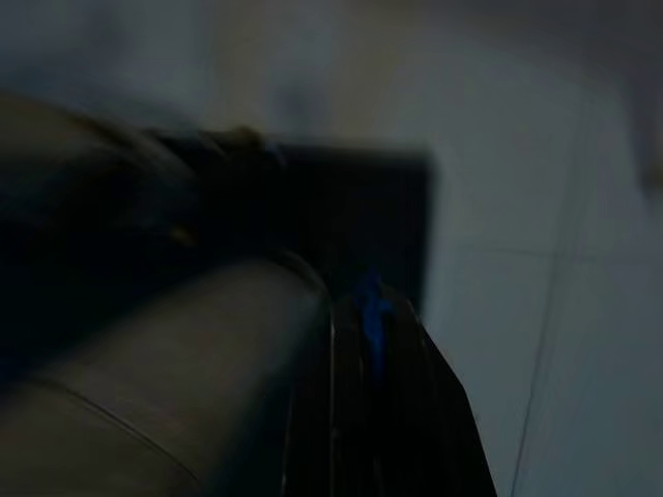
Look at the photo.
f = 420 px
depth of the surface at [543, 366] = 26.7 inches
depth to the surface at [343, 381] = 2.8 inches
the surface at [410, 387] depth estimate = 2.8 inches
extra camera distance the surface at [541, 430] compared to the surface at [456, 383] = 23.8 inches
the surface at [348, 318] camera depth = 3.3 inches
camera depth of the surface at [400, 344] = 3.1 inches
